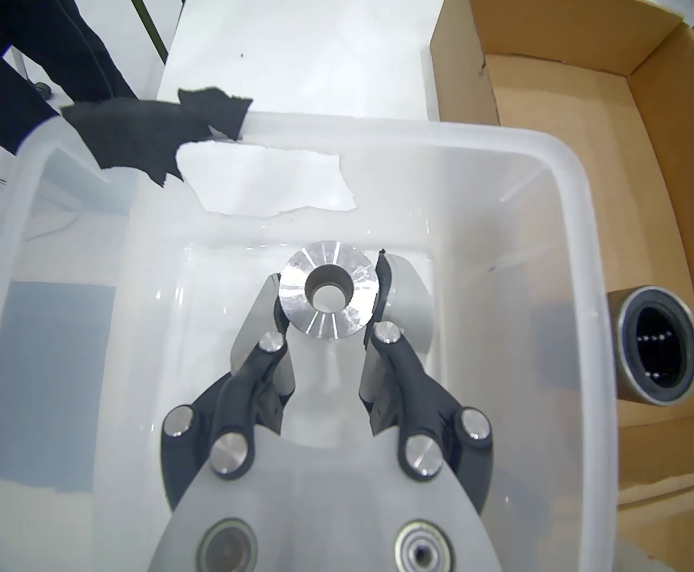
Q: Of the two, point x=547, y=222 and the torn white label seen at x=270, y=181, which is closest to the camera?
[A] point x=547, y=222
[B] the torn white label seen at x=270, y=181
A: A
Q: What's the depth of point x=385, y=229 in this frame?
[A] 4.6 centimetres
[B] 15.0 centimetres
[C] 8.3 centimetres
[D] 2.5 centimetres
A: B
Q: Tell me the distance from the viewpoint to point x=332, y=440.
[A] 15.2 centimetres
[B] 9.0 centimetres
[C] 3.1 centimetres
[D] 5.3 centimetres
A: A
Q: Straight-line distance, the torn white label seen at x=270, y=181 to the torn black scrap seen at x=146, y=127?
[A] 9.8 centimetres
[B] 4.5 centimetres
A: B
